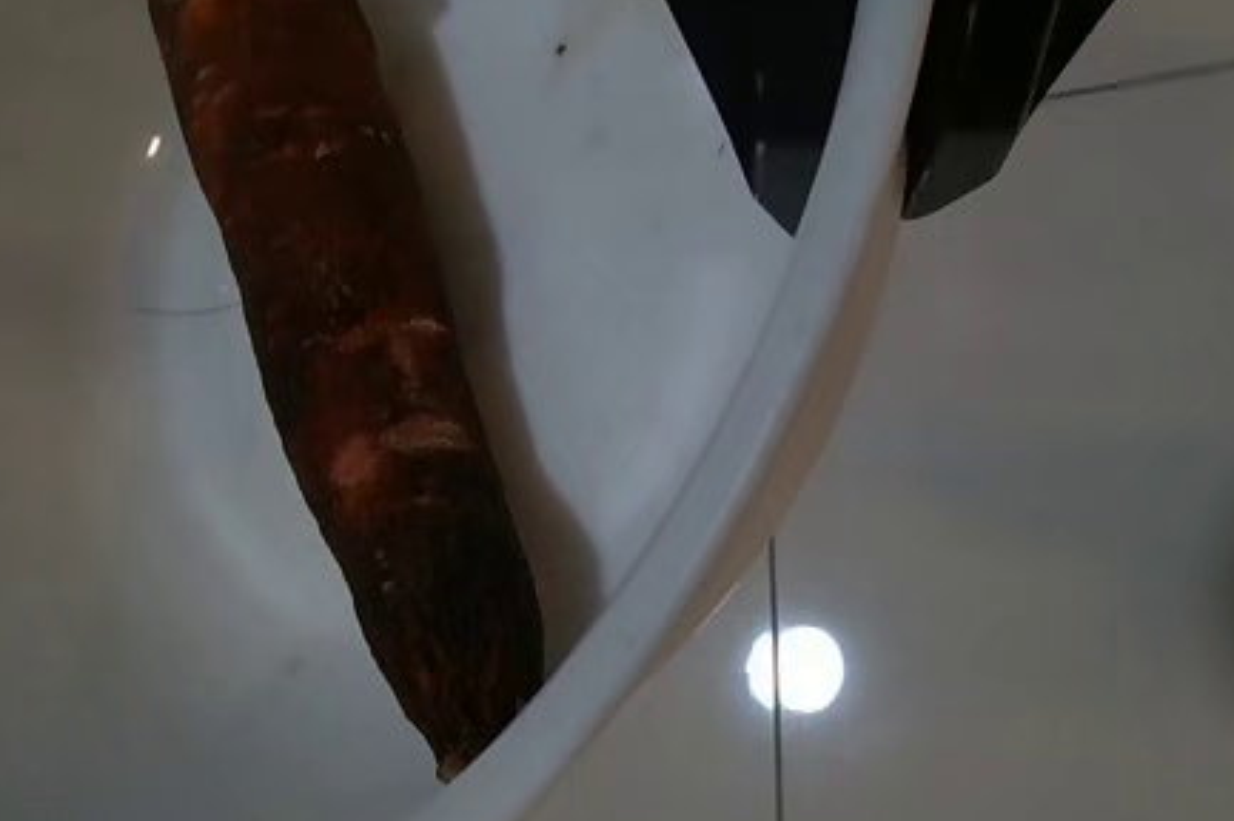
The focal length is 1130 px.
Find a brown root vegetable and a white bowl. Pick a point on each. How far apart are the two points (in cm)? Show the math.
Brown root vegetable: pixel (354, 354), depth ≈ 11.7 cm
White bowl: pixel (95, 811), depth ≈ 12.7 cm
Offset across the image ≈ 6.1 cm
Depth offset = 12.7 - 11.7 = 1.0 cm
Total distance = √(offset across the image² + depth offset²) = √(6.1² + 1.0²) = 6.2 cm
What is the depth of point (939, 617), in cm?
59.9
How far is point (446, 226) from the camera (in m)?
0.142
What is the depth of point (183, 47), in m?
0.136
